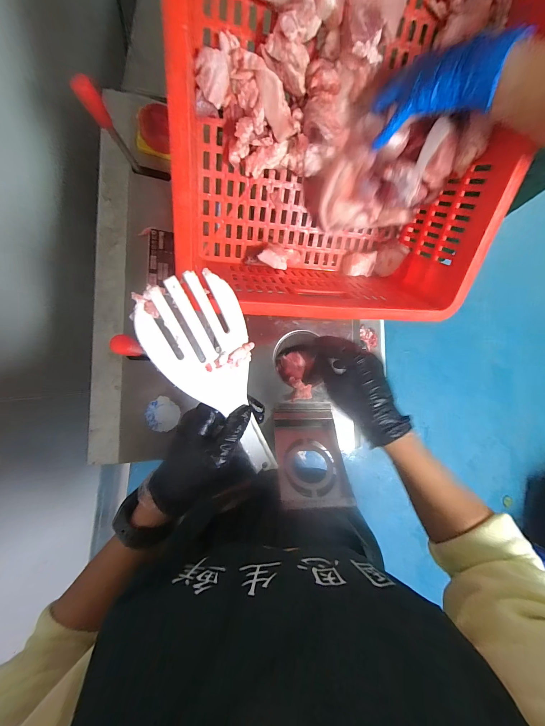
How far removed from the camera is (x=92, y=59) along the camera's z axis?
1.964 ft

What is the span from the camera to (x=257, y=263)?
48.9cm

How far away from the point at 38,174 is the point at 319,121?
0.560 meters

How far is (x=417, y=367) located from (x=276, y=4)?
1.330m

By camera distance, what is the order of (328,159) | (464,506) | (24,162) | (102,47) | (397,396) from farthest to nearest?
1. (397,396)
2. (102,47)
3. (24,162)
4. (328,159)
5. (464,506)

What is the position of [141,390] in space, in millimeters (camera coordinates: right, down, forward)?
(-214, 45, 469)

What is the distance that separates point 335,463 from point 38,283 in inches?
27.55

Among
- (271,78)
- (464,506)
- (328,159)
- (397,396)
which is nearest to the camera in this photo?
(464,506)

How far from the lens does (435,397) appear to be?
139.0cm

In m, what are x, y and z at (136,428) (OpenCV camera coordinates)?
(-0.223, 0.107, 0.468)

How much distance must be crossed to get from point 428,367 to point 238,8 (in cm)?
138.4

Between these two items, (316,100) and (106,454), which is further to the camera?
(106,454)

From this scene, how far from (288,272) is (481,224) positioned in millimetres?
279

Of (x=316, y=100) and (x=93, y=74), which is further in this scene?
(x=93, y=74)

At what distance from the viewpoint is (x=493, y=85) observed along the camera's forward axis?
0.933 ft

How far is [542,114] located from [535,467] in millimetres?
1732

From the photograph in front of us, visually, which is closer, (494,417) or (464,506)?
(464,506)

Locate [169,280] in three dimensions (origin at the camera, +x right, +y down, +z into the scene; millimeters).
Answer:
(-83, -67, 232)

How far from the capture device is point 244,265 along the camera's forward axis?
490mm

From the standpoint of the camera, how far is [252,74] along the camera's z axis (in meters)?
0.359

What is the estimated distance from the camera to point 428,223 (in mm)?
472

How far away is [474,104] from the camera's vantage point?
0.305m

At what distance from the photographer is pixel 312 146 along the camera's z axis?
0.407 m
